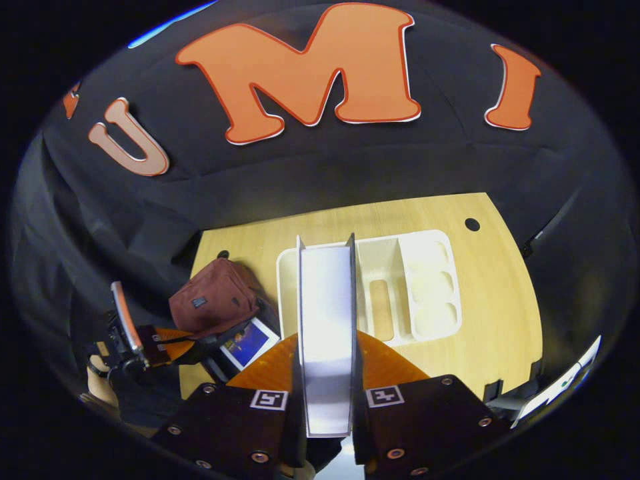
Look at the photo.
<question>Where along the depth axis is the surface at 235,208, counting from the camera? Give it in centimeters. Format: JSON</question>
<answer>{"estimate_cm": 59.6}</answer>
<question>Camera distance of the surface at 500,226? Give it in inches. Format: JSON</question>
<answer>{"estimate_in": 21.0}</answer>
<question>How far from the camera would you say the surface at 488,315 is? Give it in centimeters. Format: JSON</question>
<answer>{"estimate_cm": 40.5}</answer>
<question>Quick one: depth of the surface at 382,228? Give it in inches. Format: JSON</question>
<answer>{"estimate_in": 24.6}</answer>
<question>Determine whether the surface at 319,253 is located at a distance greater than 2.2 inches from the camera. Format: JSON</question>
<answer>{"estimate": true}</answer>
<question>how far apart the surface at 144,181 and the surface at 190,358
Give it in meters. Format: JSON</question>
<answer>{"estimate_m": 0.530}</answer>
